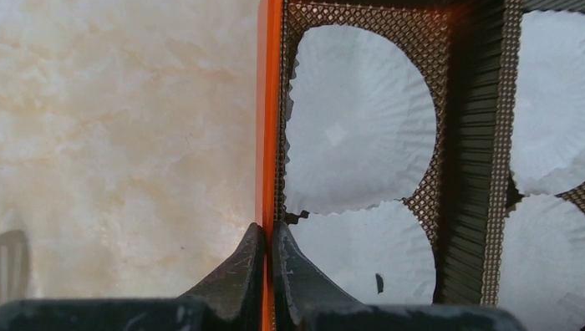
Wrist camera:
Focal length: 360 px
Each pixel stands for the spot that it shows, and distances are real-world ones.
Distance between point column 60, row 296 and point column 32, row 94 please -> 14.8 cm
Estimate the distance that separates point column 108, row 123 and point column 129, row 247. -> 9.0 cm
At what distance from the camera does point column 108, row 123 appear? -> 24.9 cm
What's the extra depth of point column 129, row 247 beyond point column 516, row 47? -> 5.9 cm
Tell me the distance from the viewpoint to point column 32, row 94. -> 24.8 cm
